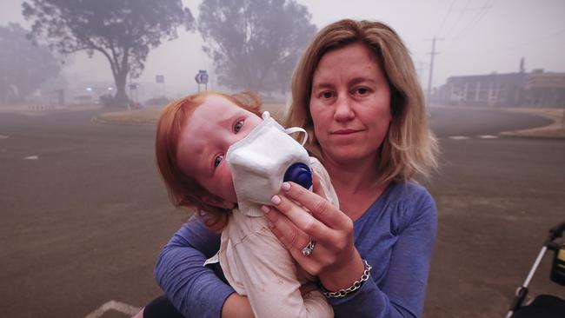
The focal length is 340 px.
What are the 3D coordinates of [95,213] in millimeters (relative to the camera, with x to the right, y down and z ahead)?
(-2802, 813, 5113)

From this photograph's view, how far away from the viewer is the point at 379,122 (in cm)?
131

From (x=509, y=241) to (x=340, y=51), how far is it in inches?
153

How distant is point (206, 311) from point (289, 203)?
50cm

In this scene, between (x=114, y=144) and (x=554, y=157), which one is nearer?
(x=554, y=157)

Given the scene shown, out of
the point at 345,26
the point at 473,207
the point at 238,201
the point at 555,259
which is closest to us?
the point at 238,201

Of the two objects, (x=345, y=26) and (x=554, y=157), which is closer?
(x=345, y=26)

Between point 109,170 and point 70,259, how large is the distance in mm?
4593

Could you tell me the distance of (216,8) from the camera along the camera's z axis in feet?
163

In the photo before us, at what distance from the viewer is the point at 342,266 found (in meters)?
0.96

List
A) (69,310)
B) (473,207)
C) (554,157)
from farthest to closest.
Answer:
(554,157) > (473,207) > (69,310)

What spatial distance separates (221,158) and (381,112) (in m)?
0.62

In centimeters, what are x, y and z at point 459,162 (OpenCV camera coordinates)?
(446, 8, 861)

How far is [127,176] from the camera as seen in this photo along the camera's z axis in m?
7.27

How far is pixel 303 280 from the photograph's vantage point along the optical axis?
1045 mm

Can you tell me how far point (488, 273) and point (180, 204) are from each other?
3231mm

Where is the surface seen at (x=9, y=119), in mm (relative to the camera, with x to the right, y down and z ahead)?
(-20521, -2969, 25656)

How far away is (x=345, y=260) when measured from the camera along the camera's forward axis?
3.10 feet

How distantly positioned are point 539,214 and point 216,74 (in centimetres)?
5516

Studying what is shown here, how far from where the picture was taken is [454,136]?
45.7ft

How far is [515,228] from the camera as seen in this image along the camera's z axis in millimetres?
4410

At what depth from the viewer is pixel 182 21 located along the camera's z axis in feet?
137

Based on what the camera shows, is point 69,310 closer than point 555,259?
No
